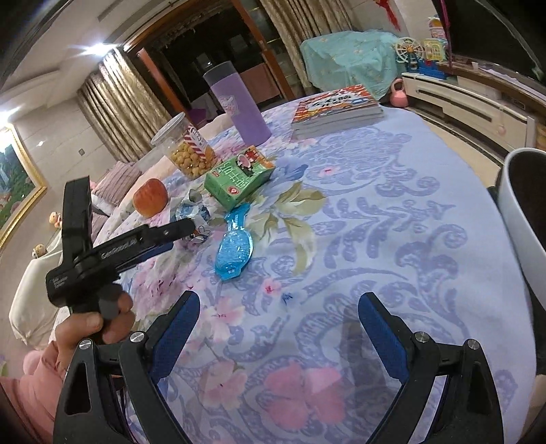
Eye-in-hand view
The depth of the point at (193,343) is 16.1 centimetres.
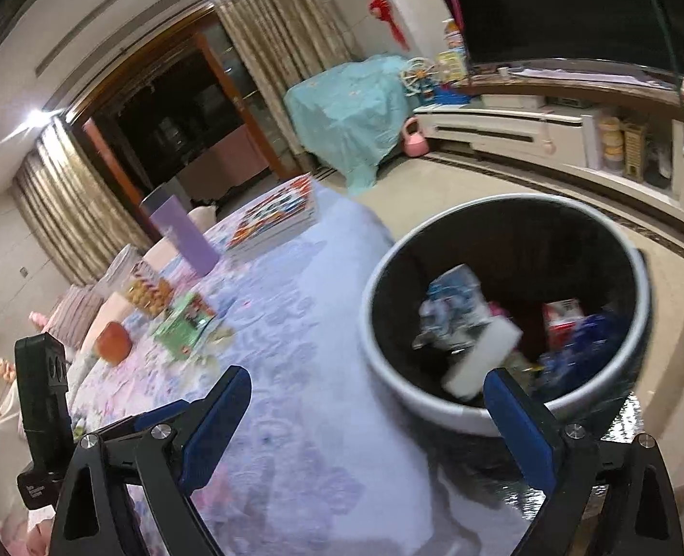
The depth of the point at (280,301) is 32.3 centimetres.
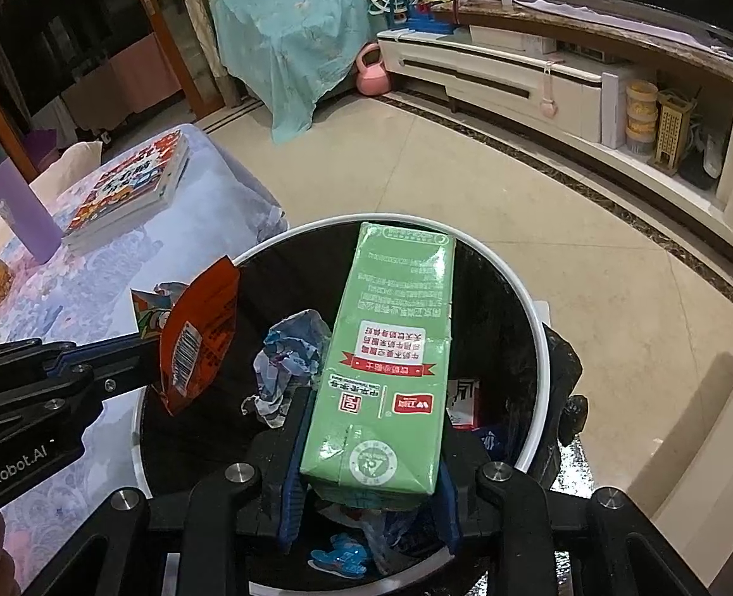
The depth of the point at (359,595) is 9.6 centimetres.
